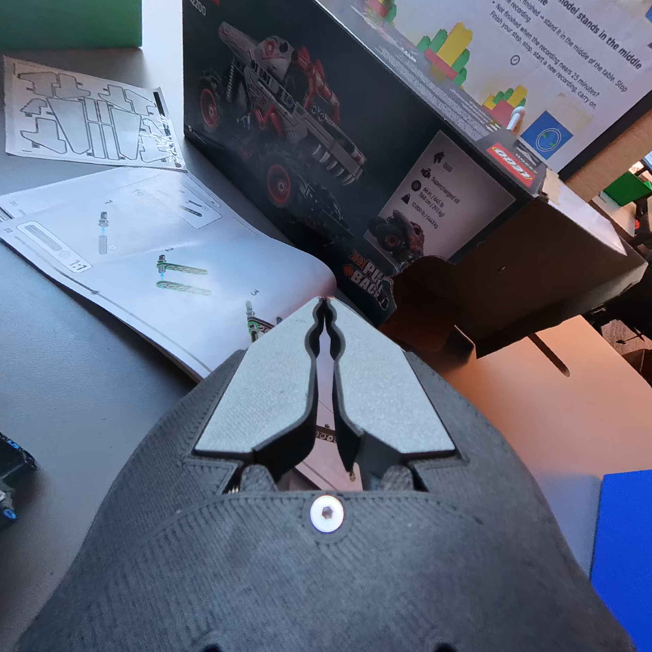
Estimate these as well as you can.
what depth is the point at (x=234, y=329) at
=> 15.9 centimeters
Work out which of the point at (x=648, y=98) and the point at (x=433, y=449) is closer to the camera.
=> the point at (x=433, y=449)
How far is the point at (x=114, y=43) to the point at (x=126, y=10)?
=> 3.2 centimeters
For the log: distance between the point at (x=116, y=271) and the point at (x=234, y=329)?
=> 8.3 centimeters
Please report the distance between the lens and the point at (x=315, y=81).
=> 16.6 centimeters
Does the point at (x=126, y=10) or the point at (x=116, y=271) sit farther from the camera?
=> the point at (x=126, y=10)
